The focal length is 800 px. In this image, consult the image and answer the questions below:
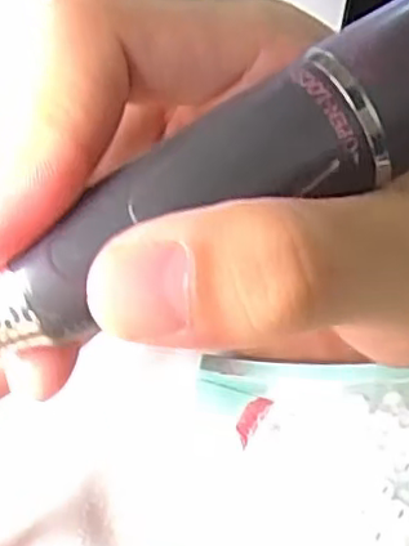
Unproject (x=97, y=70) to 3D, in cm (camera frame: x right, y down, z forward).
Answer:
(-1.8, -3.4, 13.2)

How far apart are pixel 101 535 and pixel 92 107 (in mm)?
108

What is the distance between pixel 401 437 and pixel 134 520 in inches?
2.67

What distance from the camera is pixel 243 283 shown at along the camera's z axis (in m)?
0.118

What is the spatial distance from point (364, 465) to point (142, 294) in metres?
0.070

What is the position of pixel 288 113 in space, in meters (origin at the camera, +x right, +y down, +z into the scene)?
(0.014, -0.026, 0.131)

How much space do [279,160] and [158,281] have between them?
28 millimetres

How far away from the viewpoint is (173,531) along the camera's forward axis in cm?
18.8

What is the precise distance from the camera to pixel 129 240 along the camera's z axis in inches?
4.81

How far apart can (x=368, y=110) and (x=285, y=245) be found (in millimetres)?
32

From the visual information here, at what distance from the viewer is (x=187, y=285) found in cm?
12.1

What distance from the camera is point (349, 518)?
16.4cm

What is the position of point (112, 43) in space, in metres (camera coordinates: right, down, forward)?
(-0.015, -0.039, 0.133)

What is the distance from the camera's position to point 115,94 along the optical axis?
0.437ft

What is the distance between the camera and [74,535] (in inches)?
7.52

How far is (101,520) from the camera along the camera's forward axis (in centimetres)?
19.3

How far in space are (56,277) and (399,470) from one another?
0.078 m

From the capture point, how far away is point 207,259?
0.395 feet
